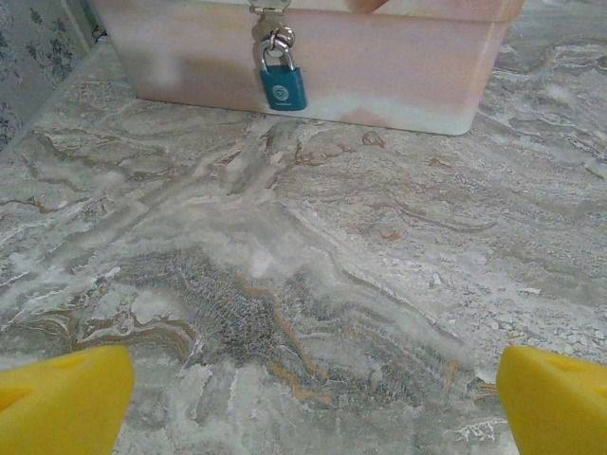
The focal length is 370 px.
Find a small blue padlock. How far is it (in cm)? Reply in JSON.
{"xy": [281, 81], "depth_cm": 21.9}
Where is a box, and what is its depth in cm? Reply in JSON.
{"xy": [393, 63], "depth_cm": 20.6}
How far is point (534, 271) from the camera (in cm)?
17.3
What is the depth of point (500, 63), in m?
0.282
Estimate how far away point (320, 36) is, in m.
0.201
